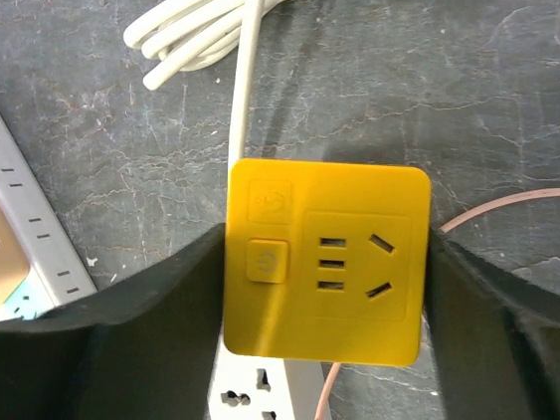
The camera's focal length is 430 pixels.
Input: In a pixel editor, which arrow, right or left, would you hold to drag a marker placed on the white power strip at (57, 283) over to the yellow plug?
Output: Right.
Input: If the white power strip were removed, would the number of items to the left of the gripper, from the camera's view, go down?
Output: Yes.
